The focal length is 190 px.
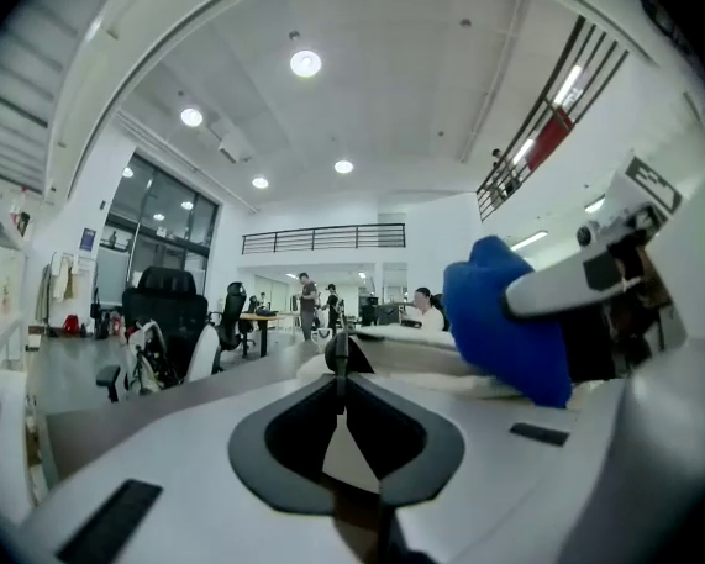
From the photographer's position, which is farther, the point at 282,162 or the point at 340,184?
the point at 340,184

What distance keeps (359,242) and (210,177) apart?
203.76 inches

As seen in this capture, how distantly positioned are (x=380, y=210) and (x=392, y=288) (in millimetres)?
2791

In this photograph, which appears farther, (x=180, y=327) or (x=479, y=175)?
(x=479, y=175)

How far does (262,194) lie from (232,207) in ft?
4.409

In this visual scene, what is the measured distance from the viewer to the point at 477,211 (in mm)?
1535

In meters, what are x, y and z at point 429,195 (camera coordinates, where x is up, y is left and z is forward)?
(2.964, -2.660, 5.889)

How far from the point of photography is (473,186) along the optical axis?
17.490ft

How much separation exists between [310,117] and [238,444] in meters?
5.997

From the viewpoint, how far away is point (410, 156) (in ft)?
17.703

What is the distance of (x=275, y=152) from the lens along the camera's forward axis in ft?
16.095

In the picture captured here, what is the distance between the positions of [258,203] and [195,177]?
9.391 ft

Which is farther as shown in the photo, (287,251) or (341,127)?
(287,251)

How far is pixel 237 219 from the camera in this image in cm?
609.6

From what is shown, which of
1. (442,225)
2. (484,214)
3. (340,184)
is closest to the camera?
(442,225)

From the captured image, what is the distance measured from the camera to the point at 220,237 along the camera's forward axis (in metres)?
5.386

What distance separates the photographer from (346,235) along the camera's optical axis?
19.849ft

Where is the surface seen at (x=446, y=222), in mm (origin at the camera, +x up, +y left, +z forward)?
(740, -1182, 2169)

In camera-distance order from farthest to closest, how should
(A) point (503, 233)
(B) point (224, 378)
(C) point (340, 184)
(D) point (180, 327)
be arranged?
(C) point (340, 184)
(A) point (503, 233)
(D) point (180, 327)
(B) point (224, 378)

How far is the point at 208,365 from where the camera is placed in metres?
0.607

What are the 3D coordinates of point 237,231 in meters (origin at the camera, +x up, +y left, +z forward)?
(1.933, 4.306, 6.151)

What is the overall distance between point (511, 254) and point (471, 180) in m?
7.366

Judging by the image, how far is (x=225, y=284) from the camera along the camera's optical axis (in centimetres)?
564.3
